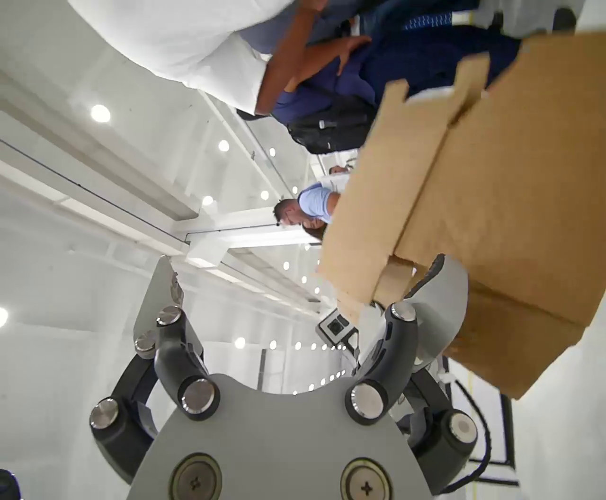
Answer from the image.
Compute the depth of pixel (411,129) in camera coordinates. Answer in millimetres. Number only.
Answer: 174
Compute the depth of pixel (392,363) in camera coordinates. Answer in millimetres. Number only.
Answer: 67
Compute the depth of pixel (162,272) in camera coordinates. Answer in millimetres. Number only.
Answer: 109
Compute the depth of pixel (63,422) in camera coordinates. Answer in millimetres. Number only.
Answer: 2107
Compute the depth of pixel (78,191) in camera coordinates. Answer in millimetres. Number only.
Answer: 2406
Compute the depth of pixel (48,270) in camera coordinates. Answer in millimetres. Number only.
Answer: 2323
